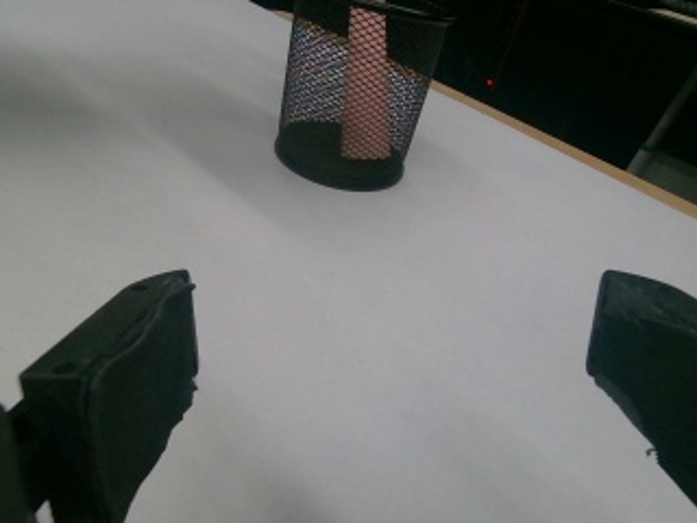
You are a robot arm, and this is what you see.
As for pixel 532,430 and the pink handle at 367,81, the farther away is the pink handle at 367,81.
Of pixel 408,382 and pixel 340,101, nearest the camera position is pixel 408,382.
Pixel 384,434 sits 6.0 inches from the camera.
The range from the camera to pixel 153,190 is 9.2 inches.
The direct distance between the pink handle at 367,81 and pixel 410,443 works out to 6.8 inches.
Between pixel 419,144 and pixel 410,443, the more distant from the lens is pixel 419,144.
